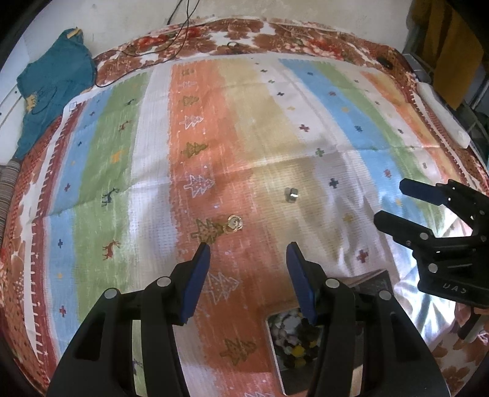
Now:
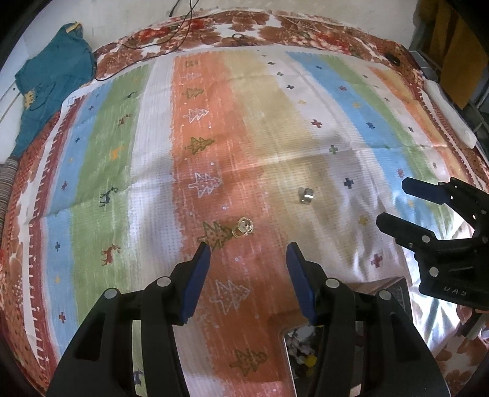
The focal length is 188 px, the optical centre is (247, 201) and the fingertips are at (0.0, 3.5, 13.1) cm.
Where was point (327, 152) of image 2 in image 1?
[314, 154]
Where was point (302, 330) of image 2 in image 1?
[289, 321]
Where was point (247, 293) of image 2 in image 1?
[236, 285]
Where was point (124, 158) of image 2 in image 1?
[125, 161]
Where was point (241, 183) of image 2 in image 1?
[231, 184]
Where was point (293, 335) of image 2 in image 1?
[281, 326]
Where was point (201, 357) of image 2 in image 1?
[193, 346]
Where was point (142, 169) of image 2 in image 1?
[141, 171]
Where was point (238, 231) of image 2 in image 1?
[228, 228]
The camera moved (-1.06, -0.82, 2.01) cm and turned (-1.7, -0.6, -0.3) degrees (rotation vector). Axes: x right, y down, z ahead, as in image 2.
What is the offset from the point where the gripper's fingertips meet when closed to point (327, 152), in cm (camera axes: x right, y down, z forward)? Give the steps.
Same point in image 1: (314, 154)
Lens distortion: too large to triangulate
Depth by eye: about 25.9 cm
Right of the camera: about 12.0 cm
Down from the camera: about -7.5 cm
Offset = (right, down, depth) - fingertips = (12.0, -7.5, 25.9) - (0.0, 3.5, 13.1) = (12.0, -11.0, 12.8) cm
Between the fingers? no
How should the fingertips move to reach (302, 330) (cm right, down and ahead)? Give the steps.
Same point in image 1: (289, 321)
Lens distortion: too large to triangulate
Depth by eye: about 16.0 cm
Right of the camera: about 5.8 cm
Down from the camera: about 13.8 cm
Offset = (right, down, depth) - fingertips = (5.8, 13.8, 16.0) - (0.0, 3.5, 13.1) = (5.8, 10.3, 2.9) cm
Between the fingers? no
